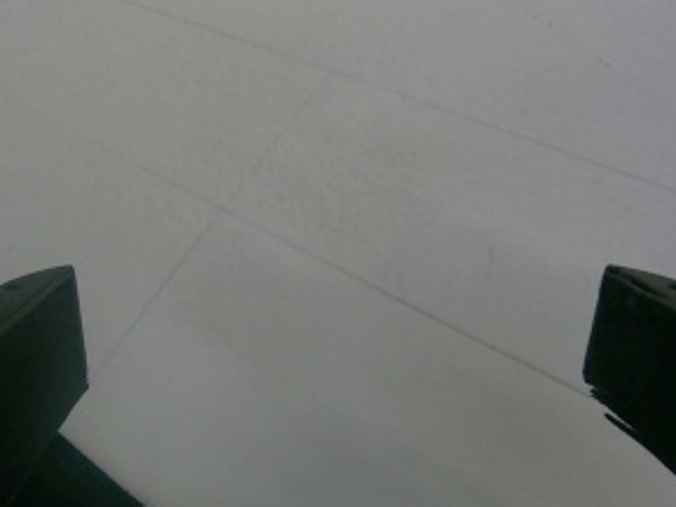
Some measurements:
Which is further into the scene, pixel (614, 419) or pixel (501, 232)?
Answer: Pixel (501, 232) is the more distant one.
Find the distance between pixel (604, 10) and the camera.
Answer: About 26.0 cm from the camera.
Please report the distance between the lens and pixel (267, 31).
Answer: Roughly 27.3 cm from the viewpoint.
